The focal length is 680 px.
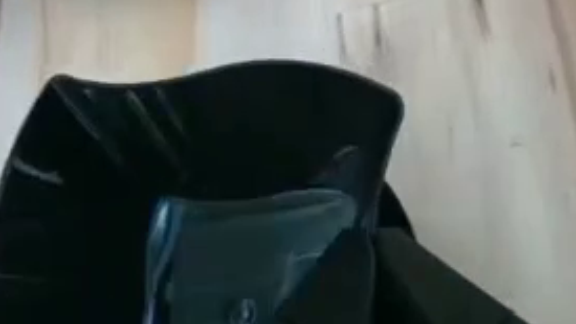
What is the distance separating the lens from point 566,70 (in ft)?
0.497

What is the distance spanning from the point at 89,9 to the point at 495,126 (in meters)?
0.134

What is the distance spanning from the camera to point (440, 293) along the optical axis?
8.0cm

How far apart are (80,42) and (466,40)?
0.120m

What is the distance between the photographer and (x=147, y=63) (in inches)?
7.88

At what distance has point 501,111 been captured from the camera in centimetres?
15.4

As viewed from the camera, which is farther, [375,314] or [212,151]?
[212,151]

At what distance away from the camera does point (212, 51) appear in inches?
7.57

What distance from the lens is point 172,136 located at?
0.497 ft

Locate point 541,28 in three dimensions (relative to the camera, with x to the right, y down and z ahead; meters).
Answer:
(0.060, -0.032, 0.158)

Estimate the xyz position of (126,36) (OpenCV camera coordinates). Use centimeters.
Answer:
(-4.9, -3.8, 20.7)

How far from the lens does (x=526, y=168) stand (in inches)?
5.80

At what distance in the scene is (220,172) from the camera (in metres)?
0.149

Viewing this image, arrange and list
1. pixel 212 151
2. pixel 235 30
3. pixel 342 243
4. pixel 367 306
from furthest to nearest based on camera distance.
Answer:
pixel 235 30 > pixel 212 151 > pixel 342 243 > pixel 367 306

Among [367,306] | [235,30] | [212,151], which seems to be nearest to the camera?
[367,306]

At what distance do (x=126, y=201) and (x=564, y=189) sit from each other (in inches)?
3.79

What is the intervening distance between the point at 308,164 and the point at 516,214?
0.046 meters

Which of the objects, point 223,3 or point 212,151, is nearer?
point 212,151

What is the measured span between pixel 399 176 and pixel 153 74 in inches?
3.19

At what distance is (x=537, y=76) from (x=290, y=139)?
60mm

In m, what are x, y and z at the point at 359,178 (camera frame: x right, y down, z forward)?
(0.015, 0.003, 0.142)

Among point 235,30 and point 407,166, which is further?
point 235,30

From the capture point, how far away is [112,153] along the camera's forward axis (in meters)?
0.157
